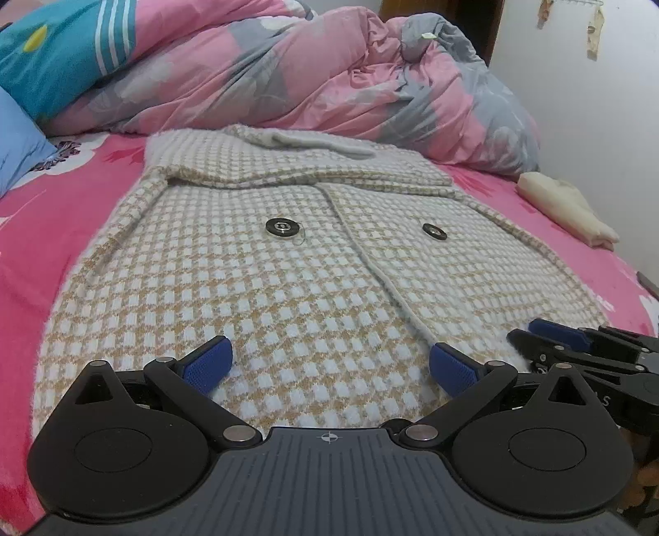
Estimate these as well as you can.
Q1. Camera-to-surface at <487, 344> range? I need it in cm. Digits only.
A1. 16.7

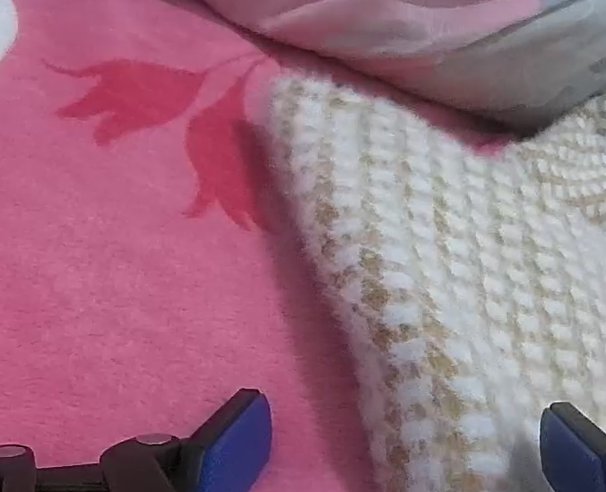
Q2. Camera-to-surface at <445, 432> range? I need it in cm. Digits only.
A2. 14.4

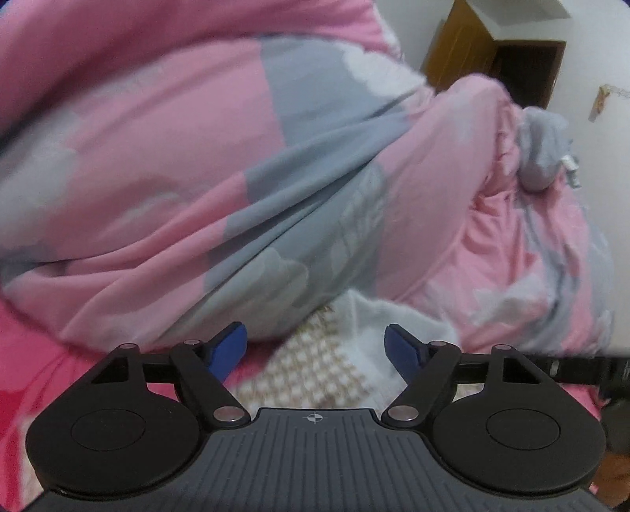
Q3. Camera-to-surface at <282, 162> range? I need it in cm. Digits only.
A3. 19.3

